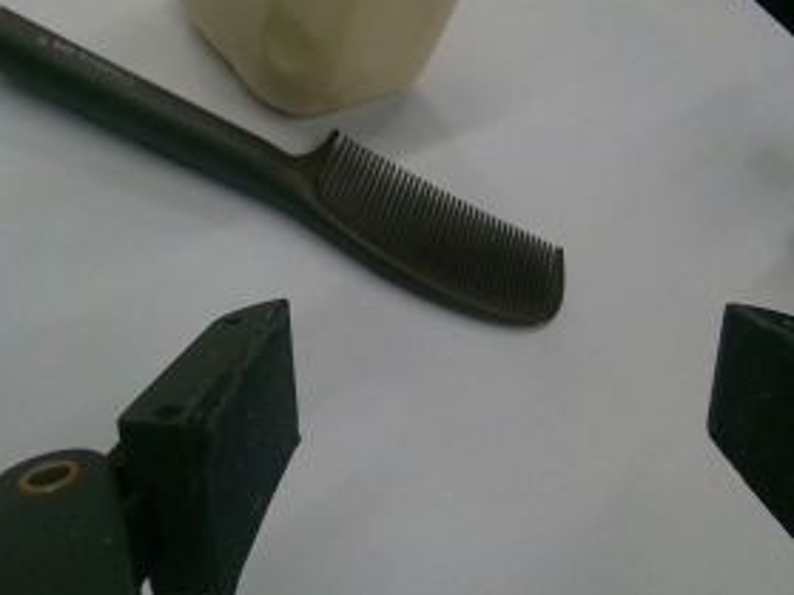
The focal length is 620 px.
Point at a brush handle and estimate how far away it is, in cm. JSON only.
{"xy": [24, 49], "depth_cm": 18.7}
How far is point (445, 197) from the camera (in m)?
0.24
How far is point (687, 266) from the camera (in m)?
0.29
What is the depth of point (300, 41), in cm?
20.3
